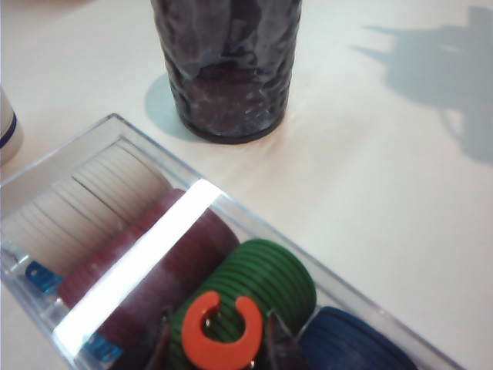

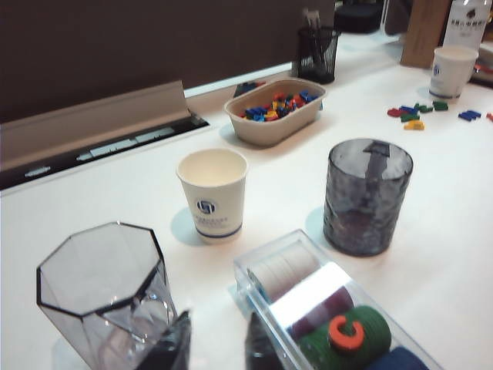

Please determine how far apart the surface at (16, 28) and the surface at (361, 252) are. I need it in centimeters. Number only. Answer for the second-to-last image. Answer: 30.9
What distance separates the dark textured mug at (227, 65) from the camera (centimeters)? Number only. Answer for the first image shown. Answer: 16.8
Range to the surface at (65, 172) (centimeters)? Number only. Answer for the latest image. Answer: 51.0
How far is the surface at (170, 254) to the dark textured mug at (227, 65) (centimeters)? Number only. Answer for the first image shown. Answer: 9.5
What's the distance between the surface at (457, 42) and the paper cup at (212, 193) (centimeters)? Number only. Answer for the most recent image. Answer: 62.4
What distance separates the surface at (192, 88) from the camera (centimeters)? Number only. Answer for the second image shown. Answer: 70.7
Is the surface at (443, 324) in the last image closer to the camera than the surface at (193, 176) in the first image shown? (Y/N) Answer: N
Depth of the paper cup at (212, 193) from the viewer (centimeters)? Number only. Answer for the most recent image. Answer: 32.9
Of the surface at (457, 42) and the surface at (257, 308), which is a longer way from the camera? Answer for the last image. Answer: surface at (457, 42)
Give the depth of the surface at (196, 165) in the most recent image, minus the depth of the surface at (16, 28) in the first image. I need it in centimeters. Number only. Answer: 9.7
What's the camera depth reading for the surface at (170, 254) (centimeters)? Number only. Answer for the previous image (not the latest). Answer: 12.4
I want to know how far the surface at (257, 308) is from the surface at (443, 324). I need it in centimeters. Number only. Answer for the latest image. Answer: 15.9
